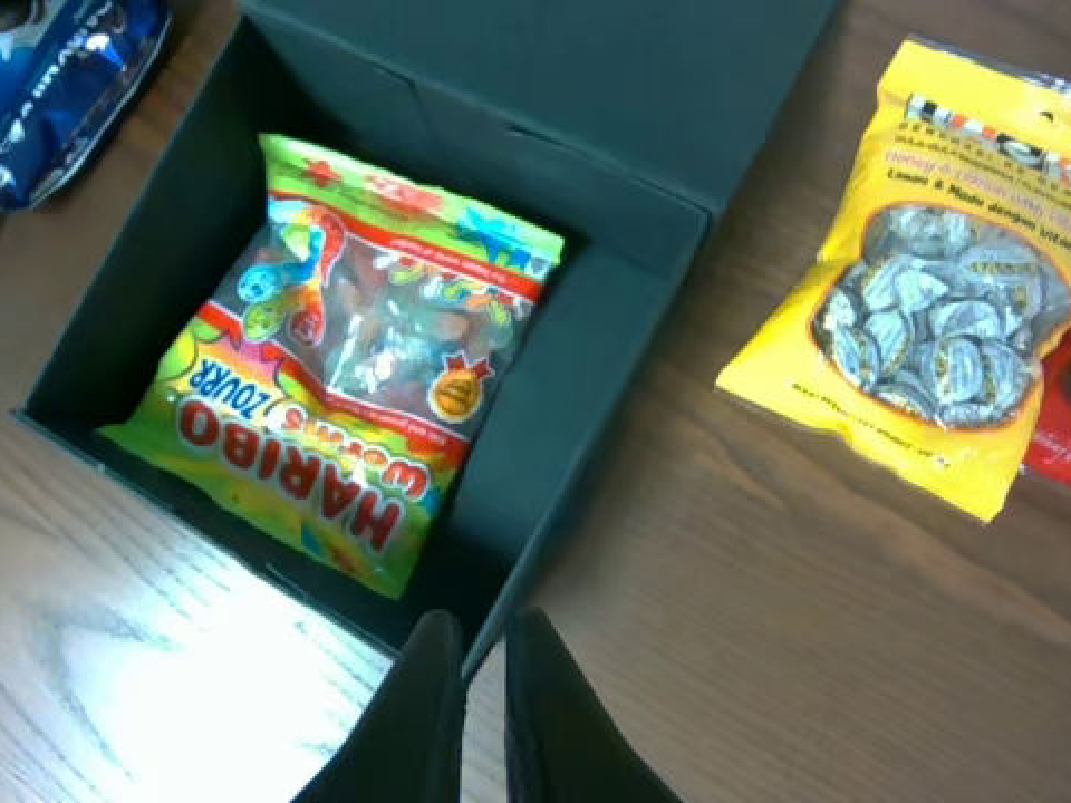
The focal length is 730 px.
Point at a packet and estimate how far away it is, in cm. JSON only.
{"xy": [1011, 177], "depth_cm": 27.1}
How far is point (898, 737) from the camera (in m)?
0.279
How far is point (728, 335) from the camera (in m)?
0.309
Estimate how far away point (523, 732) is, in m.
0.065
